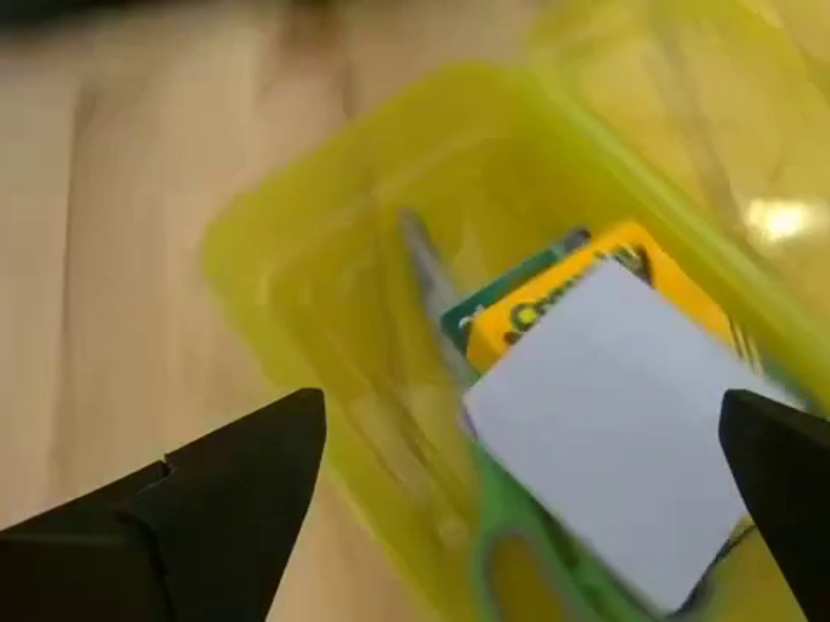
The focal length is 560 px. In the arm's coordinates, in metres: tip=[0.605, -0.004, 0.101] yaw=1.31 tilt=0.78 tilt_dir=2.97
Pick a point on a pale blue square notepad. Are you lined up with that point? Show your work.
Pale blue square notepad: pixel (621, 424)
Going straight down, the gripper lands at: (529, 458)
Offset right in the picture ~ 0.027 m
Offset up in the picture ~ 0.009 m
Picture right, in the arm's axes = (cos(yaw), sin(yaw)) = (cos(1.31), sin(1.31)) = (0.258, 0.966)
Picture up, in the arm's axes = (-sin(yaw), cos(yaw)) = (-0.966, 0.258)
Move = offset right * picture right + offset up * picture up = 0.027 * (0.258, 0.966) + 0.009 * (-0.966, 0.258) = (-0.002, 0.028) m
New position = tip + move = (0.605, -0.004) + (-0.002, 0.028) = (0.603, 0.024) m
Length of the move = sqrt((-0.002)**2 + 0.028**2) = 0.028 m
Lined up (within 0.02 m)? 0.028 >= 0.02, so no
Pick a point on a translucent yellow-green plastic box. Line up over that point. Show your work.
Translucent yellow-green plastic box: pixel (325, 260)
Going straight down, the gripper lands at: (529, 458)
Offset right in the picture ~ -0.080 m
Offset up in the picture ~ 0.087 m
Picture right, in the arm's axes = (cos(yaw), sin(yaw)) = (cos(1.31), sin(1.31)) = (0.258, 0.966)
Picture up, in the arm's axes = (-sin(yaw), cos(yaw)) = (-0.966, 0.258)
Move = offset right * picture right + offset up * picture up = -0.080 * (0.258, 0.966) + 0.087 * (-0.966, 0.258) = (-0.105, -0.055) m
New position = tip + move = (0.605, -0.004) + (-0.105, -0.055) = (0.500, -0.059) m
Length of the move = sqrt((-0.105)**2 + (-0.055)**2) = 0.119 m
Lined up to begin with (within 0.02 m)? 0.119 >= 0.02, so no
